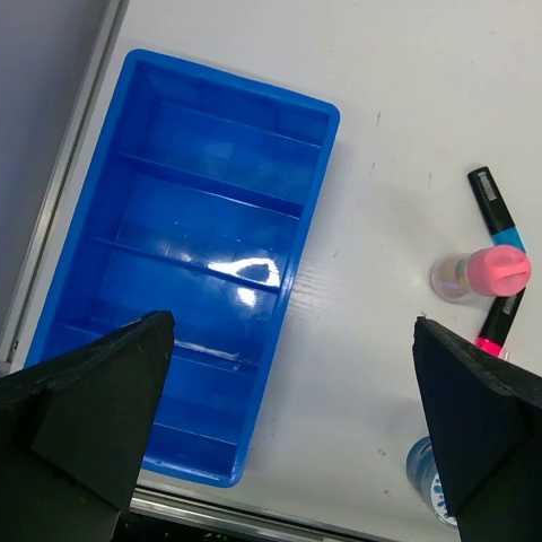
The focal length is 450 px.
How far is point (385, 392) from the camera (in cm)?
46.5
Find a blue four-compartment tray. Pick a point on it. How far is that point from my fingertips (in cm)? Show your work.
Where the fingertips would meet: pixel (290, 324), depth ≈ 14.9 cm
Blue four-compartment tray: pixel (197, 294), depth ≈ 45.8 cm
Ahead = object depth − fingertip depth = 45.8 − 14.9 = 30.9 cm
Right of the fingertips ≈ -10.9 cm
Down from the fingertips ≈ 0.3 cm
Distance = √(ahead² + right² + down²) = √(30.9² + (-10.9)² + 0.3²) = 32.8 cm
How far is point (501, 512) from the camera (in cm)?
8.0
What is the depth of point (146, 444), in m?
0.128
